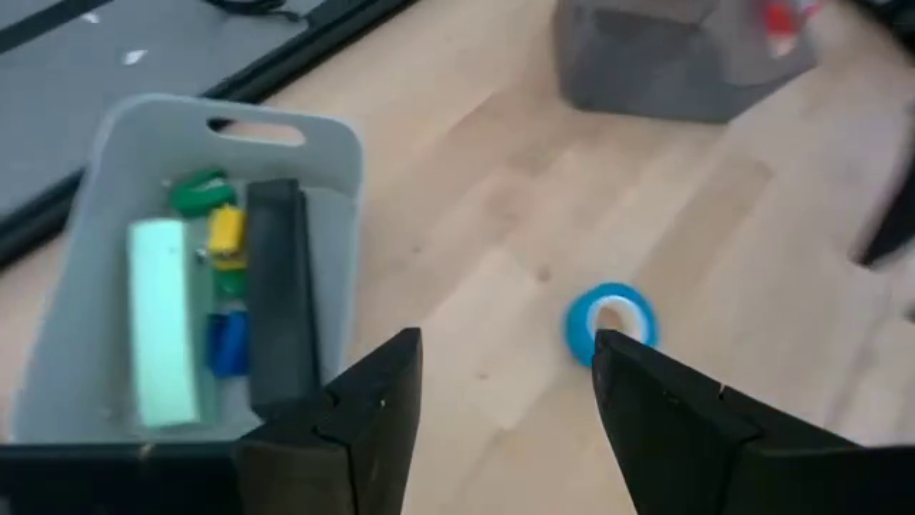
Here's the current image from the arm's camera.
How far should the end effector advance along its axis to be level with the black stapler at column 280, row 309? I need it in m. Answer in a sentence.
Moving straight along its axis, the tool tip reaches the level of the black stapler at column 280, row 309 after 0.130 m.
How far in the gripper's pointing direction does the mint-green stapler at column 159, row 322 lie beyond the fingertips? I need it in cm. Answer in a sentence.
The approach depth from the fingertips to the mint-green stapler at column 159, row 322 is about 12.2 cm.
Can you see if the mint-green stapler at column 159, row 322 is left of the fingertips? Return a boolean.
true
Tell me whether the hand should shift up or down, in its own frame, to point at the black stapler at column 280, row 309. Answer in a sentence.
In gripper coordinates, pointing straight at the black stapler at column 280, row 309 requires the gripper to move down.
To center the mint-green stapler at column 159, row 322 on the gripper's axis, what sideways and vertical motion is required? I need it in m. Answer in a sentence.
The alignment correction needed for the mint-green stapler at column 159, row 322 in the gripper's frame is 0.172 m left and 0.058 m down.
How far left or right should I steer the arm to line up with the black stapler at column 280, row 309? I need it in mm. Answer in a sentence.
Measured sideways from the fingers, the position of the black stapler at column 280, row 309 is 109 mm left.
